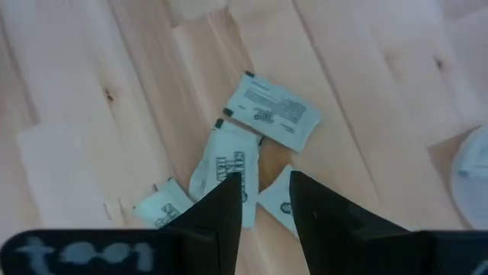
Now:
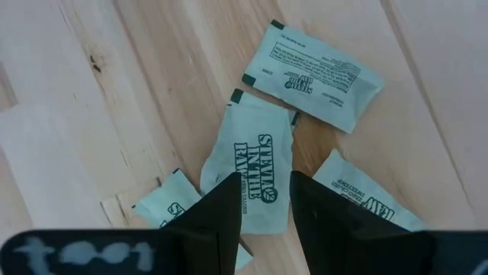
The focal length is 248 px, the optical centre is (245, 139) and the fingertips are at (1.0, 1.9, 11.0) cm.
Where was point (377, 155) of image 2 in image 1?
[318, 168]
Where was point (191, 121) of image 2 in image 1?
[184, 141]
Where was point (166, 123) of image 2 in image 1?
[164, 142]
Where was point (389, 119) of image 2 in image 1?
[326, 142]
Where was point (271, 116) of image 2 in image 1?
[243, 138]
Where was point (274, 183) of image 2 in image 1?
[245, 188]
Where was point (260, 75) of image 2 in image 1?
[236, 109]
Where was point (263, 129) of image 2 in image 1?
[238, 147]
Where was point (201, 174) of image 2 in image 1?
[190, 181]
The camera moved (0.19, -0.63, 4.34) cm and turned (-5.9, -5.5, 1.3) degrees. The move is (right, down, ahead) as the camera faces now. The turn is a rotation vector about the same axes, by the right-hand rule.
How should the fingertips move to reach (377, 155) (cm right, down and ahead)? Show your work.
In image 1: (318, 168)
Lens distortion: small
Corrected for the turn = (318, 168) rotated by (5.9, 5.5, -1.3) degrees = (345, 141)
Parallax in x = 345 − 377 = -32 px
Pixels from centre = 345 − 245 = 100 px
Depth = (focal length × move right − pixels from centre × move ahead) ÷ parallax = (248 × 0.19 − 100 × 4.34) ÷ (-32) = (47.12 − 434) ÷ (-32) = -386.88 ÷ (-32) = 12.1 cm
Right of the camera = (x − centre x) × depth ÷ focal length = (377 − 245) × 12.1 ÷ 248 = 6.4 cm
Down from the camera = (y − centre y) × depth ÷ focal length = (155 − 139) × 12.1 ÷ 248 = 0.8 cm
Offset = (right, down, depth) − fingertips = (6.4, 0.8, 12.1) − (1.0, 1.9, 11.0) = (5.4, -1.1, 1.1) cm
Would the fingertips close on that exact spot? no
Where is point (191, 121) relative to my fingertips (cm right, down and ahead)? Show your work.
In image 1: (184, 141)
Lens distortion: small
Corrected for the turn = (184, 141) rotated by (5.9, 5.5, -1.3) degrees = (208, 117)
Parallax in x = 208 − 191 = 17 px
Pixels from centre = 208 − 245 = -37 px
Depth = (focal length × move right − pixels from centre × move ahead) ÷ parallax = (248 × 0.19 − (-37) × 4.34) ÷ 17 = (47.12 − (-160.58)) ÷ 17 = 207.7 ÷ 17 = 12.2 cm
Right of the camera = (x − centre x) × depth ÷ focal length = (191 − 245) × 12.2 ÷ 248 = -2.7 cm
Down from the camera = (y − centre y) × depth ÷ focal length = (121 − 139) × 12.2 ÷ 248 = -0.9 cm
Offset = (right, down, depth) − fingertips = (-2.7, -0.9, 12.2) − (1.0, 1.9, 11.0) = (-3.7, -2.8, 1.2) cm
Would the fingertips close on that exact spot? no
